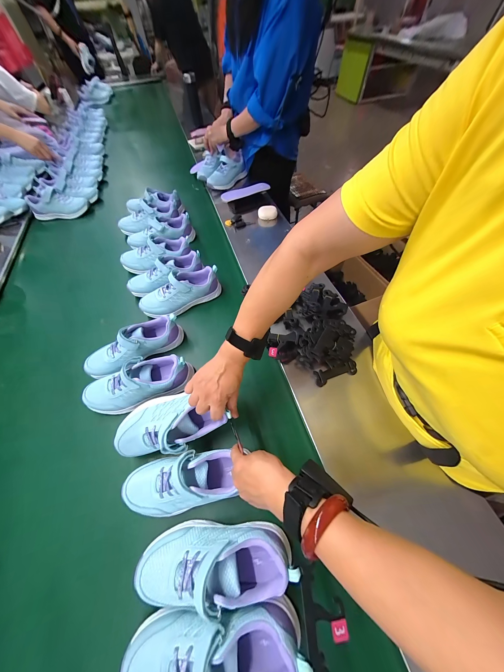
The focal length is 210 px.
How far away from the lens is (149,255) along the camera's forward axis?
2.284ft

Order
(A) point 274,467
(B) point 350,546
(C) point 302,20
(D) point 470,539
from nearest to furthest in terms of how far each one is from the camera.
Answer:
(B) point 350,546 < (A) point 274,467 < (D) point 470,539 < (C) point 302,20

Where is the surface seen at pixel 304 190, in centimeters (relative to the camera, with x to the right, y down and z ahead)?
(31.3, -85.9, 125.3)

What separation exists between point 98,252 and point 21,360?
58.8 centimetres

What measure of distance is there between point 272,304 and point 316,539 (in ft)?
0.92

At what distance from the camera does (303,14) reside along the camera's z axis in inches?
23.80

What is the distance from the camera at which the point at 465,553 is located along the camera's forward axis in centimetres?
34.4

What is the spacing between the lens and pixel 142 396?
47.2 cm

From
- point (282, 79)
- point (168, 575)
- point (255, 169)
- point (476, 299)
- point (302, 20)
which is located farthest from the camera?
point (255, 169)

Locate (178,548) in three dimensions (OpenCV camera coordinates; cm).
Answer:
(-11.5, 33.5, 33.4)

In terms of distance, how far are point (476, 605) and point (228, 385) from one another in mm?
306

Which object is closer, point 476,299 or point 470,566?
point 476,299

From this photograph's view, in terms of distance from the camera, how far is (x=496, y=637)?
5.24 inches

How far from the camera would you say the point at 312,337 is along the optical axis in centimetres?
50.2

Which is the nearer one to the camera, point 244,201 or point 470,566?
point 470,566

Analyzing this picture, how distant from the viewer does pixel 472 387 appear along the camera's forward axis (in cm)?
17.0

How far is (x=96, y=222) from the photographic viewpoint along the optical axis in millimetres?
1002

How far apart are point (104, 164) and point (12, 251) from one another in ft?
2.48

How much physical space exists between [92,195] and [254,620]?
1.47 metres

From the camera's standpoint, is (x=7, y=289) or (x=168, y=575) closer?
(x=168, y=575)

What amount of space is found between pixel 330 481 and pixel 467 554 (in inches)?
11.70

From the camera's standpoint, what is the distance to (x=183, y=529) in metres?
0.36

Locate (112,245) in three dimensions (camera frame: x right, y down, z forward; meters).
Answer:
(-0.672, -0.433, 1.019)
